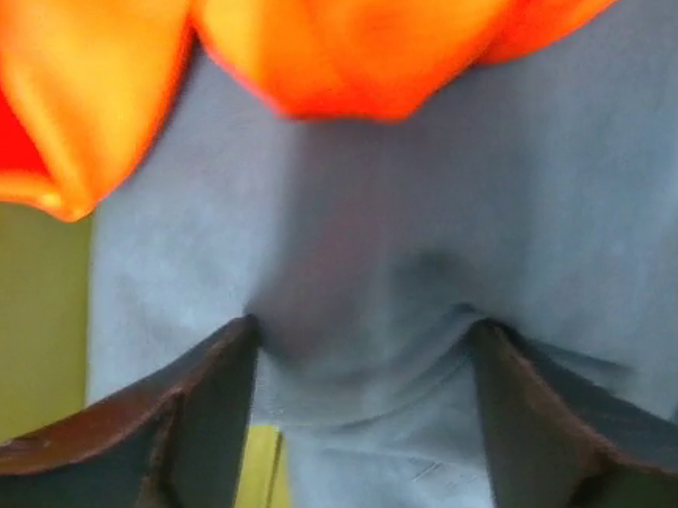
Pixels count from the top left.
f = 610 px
Query: Farther one, point x=395, y=357 or point x=11, y=14? Format: JSON
Result: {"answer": "point x=395, y=357"}
Query: Tell me how far into the scene point x=541, y=317 sits, measured from the camera. Give it in centimetres. Roughly is fine. Format: JSON
Result: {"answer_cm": 13}
Query: How far into the scene is point x=159, y=172, counting from the camera? Give it in centimetres. Roughly is fine. Format: JSON
Result: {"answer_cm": 14}
Query: Tell me how far it is between point x=11, y=14 and point x=395, y=357. Give it in centimetres. Roughly is fine. Format: JSON
Result: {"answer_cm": 10}
Query: how much deeper in the frame is point x=256, y=304 than point x=257, y=50
Give it in centimetres. Roughly is fine. Format: JSON
Result: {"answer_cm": 4}
Query: Please tell me the depth of point x=444, y=261 as seen from the camera. Give it in centimetres. Roughly is fine. Format: JSON
Result: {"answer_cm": 13}
Query: how far apart point x=541, y=317 and point x=257, y=50
Give it in centimetres. Roughly is fine. Format: JSON
Result: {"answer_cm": 8}
